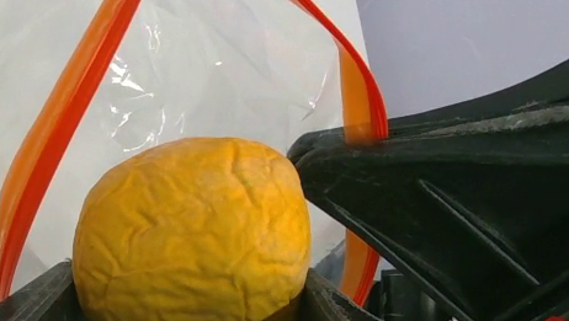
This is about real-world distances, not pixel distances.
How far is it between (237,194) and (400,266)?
7.8 cm

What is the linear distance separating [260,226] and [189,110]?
0.358 metres

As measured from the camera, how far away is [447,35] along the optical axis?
29.93 inches

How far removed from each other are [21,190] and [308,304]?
0.309 ft

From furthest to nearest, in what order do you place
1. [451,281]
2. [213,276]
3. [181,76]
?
[181,76] > [451,281] > [213,276]

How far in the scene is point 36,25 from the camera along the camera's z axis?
0.344 m

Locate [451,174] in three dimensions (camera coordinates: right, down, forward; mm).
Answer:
(46, 4, 158)

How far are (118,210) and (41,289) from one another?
25mm

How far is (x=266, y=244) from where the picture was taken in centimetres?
11.2

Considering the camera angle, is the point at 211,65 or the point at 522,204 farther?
the point at 211,65

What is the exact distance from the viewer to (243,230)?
0.362 ft

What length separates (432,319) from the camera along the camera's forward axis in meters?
0.516

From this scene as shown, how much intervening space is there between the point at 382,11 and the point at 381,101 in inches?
26.11

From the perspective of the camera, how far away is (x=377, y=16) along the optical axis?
2.600 ft

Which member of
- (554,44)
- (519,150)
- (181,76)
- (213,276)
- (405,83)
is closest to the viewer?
(213,276)

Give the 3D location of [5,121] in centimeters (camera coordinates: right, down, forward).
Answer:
(-17.4, -2.5, 31.7)

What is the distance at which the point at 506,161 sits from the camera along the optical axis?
15.2cm

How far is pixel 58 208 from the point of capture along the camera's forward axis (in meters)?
0.341

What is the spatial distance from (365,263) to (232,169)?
0.082 metres

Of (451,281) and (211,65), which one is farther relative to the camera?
(211,65)

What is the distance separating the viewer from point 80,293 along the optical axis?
0.113m

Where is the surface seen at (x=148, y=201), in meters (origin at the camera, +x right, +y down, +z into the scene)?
(-0.029, 0.009, 0.111)
